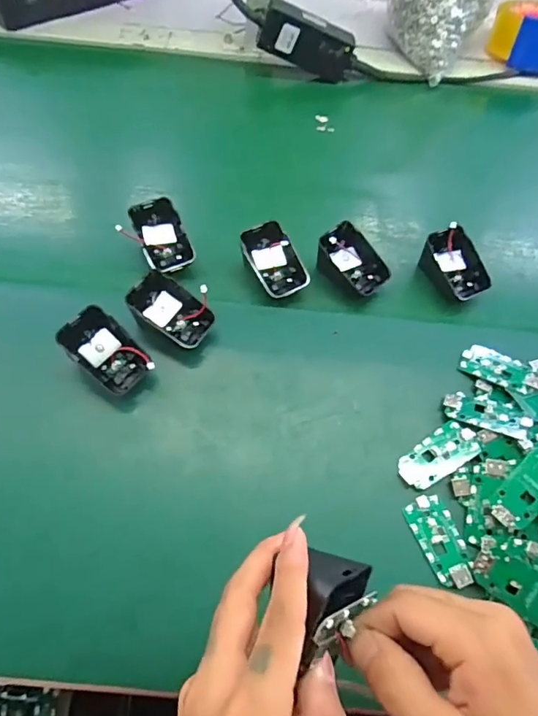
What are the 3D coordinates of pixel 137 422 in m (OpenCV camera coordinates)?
(-0.104, 0.052, 0.388)

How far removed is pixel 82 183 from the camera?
529mm

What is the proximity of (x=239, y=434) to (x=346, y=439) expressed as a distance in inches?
3.34

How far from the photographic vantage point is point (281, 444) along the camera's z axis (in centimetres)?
38.1

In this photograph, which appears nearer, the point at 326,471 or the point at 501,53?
the point at 326,471

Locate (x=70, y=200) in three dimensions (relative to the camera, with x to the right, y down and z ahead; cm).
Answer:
(-20.6, -16.4, 51.3)

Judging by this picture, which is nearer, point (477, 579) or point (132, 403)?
point (477, 579)

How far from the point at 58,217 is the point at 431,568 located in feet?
1.52

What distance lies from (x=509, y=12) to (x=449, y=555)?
27.69 inches

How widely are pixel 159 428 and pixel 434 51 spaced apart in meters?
0.60

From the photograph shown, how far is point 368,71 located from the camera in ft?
2.15

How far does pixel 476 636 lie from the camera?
20.6cm

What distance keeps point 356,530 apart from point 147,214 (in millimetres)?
328

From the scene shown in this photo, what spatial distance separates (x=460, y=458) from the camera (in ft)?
1.26

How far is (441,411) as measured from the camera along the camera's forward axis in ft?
1.33

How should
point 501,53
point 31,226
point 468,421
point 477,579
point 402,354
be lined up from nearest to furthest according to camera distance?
point 477,579 → point 468,421 → point 402,354 → point 31,226 → point 501,53

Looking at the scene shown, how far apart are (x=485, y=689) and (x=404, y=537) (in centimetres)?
16.2

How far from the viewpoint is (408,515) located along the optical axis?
14.41 inches

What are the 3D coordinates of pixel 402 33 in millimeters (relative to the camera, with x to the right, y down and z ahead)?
(175, -427, 658)

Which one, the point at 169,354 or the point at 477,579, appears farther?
the point at 169,354

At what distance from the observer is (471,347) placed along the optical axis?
0.44 metres

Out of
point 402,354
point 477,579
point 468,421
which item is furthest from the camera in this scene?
point 402,354

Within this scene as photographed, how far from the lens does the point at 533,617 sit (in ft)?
1.08
